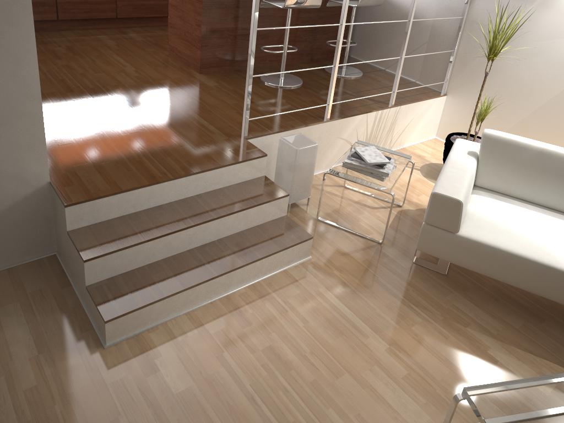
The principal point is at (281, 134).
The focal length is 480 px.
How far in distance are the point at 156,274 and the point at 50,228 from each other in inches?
26.5

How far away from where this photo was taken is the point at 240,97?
3872 mm

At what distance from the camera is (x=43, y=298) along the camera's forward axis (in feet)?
7.70

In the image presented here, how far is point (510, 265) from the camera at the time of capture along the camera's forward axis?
2489 mm

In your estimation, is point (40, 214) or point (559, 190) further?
point (559, 190)

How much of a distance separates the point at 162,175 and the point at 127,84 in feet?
4.83

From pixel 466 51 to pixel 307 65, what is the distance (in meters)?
1.51

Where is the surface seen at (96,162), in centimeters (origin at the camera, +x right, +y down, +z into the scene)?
(-104, 16, 269)

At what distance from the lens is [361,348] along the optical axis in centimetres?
229

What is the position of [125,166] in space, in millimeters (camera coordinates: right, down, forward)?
(-871, 177, 2691)

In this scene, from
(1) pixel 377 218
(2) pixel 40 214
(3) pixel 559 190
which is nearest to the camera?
(2) pixel 40 214

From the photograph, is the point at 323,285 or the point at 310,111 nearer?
the point at 323,285

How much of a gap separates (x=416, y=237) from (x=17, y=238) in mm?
2351

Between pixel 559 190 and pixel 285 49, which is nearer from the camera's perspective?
pixel 559 190

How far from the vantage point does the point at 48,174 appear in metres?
2.45

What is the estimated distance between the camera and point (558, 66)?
3.74m

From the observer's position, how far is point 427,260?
2951 millimetres

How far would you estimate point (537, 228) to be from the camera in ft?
8.76

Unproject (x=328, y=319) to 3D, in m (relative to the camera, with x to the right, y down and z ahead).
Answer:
(0.23, 0.93, 2.43)

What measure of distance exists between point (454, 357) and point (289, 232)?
1053 millimetres

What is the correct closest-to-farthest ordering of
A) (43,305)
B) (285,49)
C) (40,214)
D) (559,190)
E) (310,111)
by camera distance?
(43,305) → (40,214) → (559,190) → (310,111) → (285,49)

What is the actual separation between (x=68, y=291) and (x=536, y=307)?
2498 mm

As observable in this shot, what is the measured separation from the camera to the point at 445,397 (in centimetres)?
209
